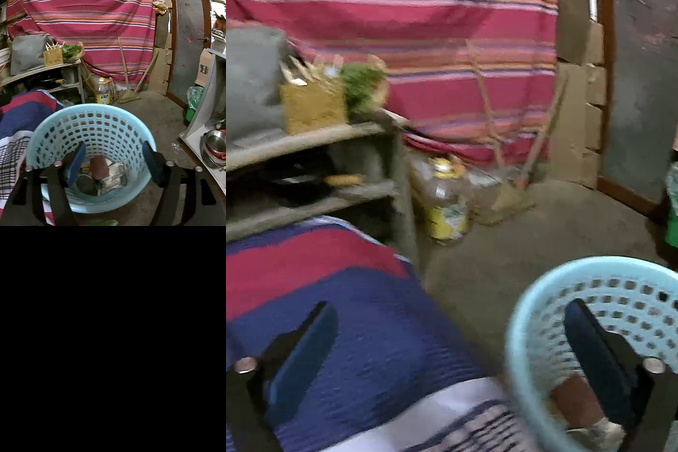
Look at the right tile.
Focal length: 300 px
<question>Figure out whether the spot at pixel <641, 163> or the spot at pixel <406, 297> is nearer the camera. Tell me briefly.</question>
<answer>The spot at pixel <406, 297> is the nearer one.</answer>
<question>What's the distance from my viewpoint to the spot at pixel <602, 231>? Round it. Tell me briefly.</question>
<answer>Somewhere near 1.2 metres.</answer>
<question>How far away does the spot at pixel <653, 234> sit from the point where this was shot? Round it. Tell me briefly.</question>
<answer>It's roughly 1.2 metres from the lens.</answer>
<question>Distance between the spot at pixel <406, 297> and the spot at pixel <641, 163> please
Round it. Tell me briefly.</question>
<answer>1.5 metres</answer>
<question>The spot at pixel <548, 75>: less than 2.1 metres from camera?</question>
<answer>Yep</answer>
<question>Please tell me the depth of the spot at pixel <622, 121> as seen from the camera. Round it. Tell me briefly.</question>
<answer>1.3 metres from the camera.</answer>
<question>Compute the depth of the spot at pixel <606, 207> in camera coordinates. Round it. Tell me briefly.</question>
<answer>Looks like 1.4 metres.</answer>
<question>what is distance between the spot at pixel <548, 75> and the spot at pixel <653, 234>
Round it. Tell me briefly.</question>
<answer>Best guess: 1.0 metres.</answer>
